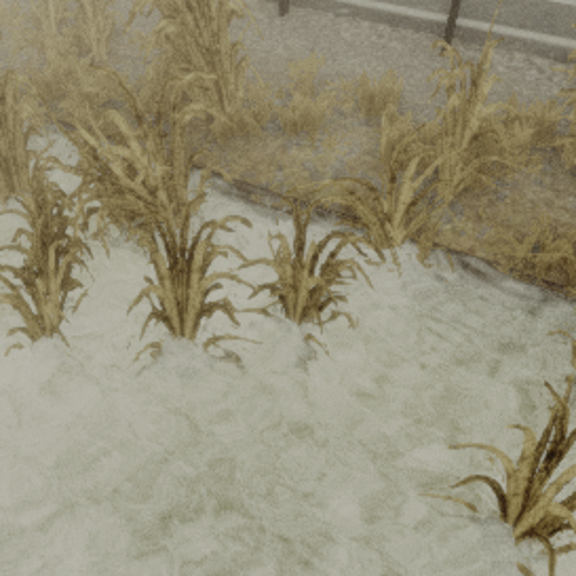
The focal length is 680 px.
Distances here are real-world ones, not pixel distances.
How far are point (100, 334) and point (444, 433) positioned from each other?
2.66 metres

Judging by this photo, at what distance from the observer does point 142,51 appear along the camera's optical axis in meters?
7.25

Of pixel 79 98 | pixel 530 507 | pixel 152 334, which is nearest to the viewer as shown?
pixel 530 507

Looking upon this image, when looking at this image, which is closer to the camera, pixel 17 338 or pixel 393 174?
pixel 393 174

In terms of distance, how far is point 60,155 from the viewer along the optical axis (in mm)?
6385

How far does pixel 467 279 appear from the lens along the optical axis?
530cm

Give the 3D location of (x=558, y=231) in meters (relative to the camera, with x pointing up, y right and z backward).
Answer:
(0.44, 2.02, -5.35)

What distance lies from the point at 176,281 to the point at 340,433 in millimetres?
1587

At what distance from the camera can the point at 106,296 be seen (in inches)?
219

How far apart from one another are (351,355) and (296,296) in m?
0.94

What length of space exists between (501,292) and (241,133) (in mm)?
2630

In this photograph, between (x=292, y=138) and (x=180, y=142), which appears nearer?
(x=180, y=142)

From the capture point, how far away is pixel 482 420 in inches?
194

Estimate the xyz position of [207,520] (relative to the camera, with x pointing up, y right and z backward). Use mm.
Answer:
(-1429, -513, -4207)

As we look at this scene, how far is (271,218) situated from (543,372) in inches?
94.3

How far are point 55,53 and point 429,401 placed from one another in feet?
15.3

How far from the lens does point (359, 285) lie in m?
5.48

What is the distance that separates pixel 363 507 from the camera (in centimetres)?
437

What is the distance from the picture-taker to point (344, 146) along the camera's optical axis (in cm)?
602

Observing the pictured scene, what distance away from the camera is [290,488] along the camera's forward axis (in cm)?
442

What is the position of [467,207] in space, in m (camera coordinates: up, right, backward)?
(0.65, 1.40, -5.51)

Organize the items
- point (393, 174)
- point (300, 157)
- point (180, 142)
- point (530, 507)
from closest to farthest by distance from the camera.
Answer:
point (530, 507)
point (393, 174)
point (180, 142)
point (300, 157)

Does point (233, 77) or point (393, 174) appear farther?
point (233, 77)
